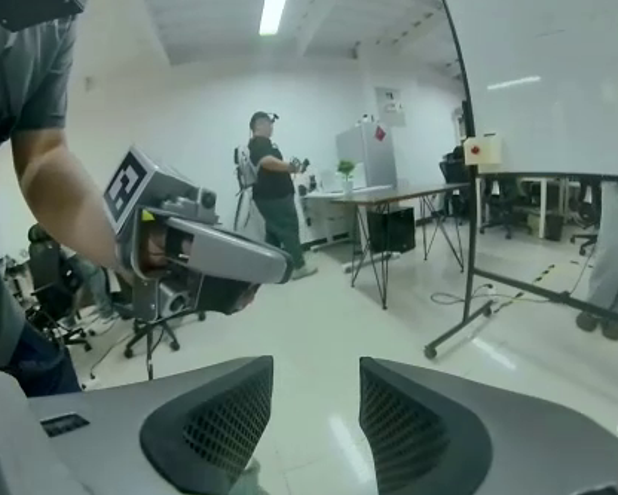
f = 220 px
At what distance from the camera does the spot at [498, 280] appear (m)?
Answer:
About 1.019 metres.
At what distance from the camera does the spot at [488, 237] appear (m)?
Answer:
About 3.041 metres.
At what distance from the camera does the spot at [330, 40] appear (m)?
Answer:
About 3.301 metres.
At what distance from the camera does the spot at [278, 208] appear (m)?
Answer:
About 2.588 metres.
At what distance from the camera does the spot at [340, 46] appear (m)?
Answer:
About 3.511 metres.
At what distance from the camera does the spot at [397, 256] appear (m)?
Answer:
About 3.106 metres.
